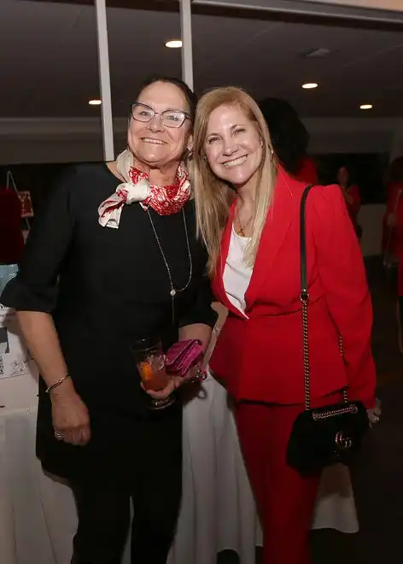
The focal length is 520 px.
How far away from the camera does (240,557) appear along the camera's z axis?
1.84 metres

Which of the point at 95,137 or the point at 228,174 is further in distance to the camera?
the point at 95,137

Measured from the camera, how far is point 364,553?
1.92 metres

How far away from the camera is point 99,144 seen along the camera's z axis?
2.37 meters

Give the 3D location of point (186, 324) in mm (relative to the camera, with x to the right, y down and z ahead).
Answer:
(-43, 123, 1514)

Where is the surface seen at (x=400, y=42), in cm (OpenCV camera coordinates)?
(114, -136, 297)

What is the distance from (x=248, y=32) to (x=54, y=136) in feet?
3.54

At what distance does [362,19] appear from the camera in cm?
262

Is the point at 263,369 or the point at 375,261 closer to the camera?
the point at 263,369

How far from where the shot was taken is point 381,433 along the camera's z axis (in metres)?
2.74

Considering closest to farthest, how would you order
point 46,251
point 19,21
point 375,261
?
point 46,251, point 19,21, point 375,261

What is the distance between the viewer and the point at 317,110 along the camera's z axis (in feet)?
10.2

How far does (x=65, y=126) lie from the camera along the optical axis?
8.34 ft

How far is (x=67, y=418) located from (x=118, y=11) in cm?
178

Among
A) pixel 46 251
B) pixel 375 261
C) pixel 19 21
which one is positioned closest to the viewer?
pixel 46 251

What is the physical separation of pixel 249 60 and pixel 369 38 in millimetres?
679

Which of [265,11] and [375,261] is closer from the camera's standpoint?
[265,11]

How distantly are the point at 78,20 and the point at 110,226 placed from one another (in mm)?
1471

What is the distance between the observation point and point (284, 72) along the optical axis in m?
2.92

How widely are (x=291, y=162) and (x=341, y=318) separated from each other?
4.04 feet

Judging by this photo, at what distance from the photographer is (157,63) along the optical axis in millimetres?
2504

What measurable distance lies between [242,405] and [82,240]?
65 cm

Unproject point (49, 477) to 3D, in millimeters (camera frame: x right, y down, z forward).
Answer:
(-440, 566, 1512)
